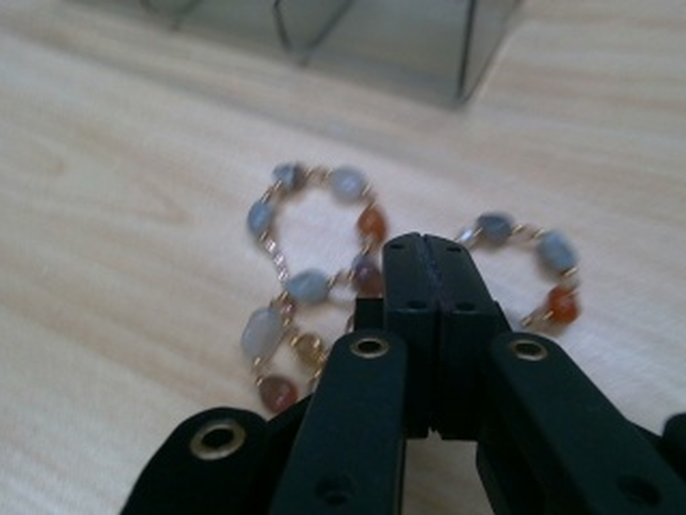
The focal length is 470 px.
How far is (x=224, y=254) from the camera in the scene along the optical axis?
13.0 cm

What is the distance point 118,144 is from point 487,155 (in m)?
0.12

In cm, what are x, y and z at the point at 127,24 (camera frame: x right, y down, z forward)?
(-8.4, -9.2, 19.0)

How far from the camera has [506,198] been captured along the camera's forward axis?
0.13 meters

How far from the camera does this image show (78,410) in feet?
0.37

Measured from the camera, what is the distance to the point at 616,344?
0.10 m

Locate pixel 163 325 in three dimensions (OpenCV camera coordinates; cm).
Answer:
(-4.5, 1.7, 12.2)

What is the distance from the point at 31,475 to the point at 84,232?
64mm

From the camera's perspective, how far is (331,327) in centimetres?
11.6

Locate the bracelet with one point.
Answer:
(305,284)

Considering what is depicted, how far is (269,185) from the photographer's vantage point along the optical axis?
0.460ft

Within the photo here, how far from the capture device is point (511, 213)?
12.6 cm

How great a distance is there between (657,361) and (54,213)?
168mm

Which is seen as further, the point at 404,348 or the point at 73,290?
the point at 73,290

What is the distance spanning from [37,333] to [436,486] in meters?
0.10

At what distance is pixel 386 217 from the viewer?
0.427 feet

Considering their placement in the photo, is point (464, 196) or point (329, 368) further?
point (464, 196)

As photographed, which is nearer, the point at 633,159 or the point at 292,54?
the point at 633,159
